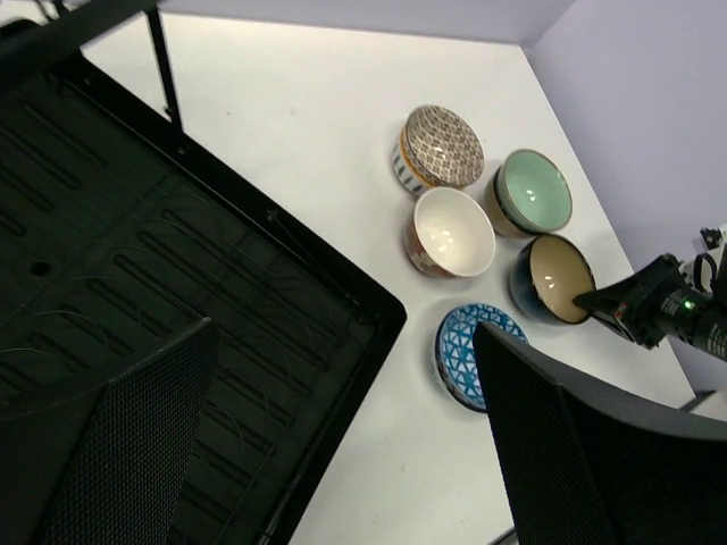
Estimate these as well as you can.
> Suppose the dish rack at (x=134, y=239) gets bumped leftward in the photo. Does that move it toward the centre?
no
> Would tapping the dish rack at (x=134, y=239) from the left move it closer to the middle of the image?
yes
